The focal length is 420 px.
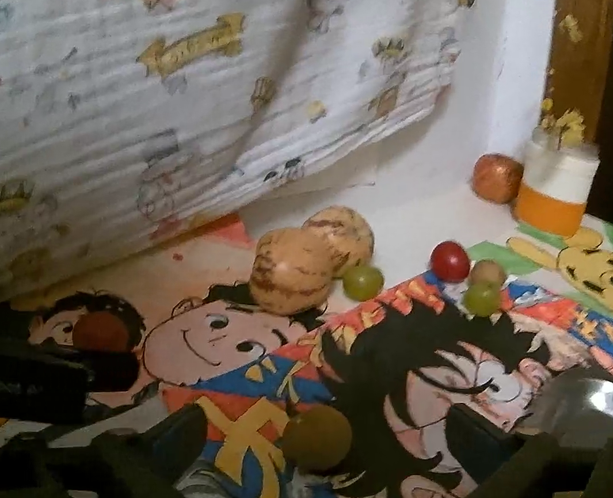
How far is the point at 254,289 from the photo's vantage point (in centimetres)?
25.9

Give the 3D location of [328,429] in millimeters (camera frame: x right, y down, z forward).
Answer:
(9, 74, 166)

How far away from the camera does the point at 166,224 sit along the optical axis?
0.30 m

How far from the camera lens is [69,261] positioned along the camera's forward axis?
0.26 metres

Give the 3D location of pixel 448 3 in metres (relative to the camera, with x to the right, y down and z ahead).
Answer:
(0.138, -0.255, 0.371)

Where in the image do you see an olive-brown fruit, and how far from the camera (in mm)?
[318,437], 164 mm

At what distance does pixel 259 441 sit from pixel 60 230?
17.7cm

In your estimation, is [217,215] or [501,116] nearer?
[217,215]

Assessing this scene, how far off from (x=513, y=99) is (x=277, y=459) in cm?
54.3

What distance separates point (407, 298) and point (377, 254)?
0.227 ft

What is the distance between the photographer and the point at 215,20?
246mm

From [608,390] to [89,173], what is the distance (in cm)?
33.7

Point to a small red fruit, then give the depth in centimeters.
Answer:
[450,261], 31.4 centimeters

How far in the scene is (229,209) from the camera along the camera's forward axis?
0.33 meters

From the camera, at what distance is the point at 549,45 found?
1.483ft

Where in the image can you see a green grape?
[362,282]

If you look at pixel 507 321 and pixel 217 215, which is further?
pixel 217 215

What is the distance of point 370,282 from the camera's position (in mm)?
288

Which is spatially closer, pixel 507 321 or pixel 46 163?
pixel 46 163

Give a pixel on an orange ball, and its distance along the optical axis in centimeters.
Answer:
[498,178], 48.3 centimeters

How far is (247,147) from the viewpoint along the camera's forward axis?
317 millimetres
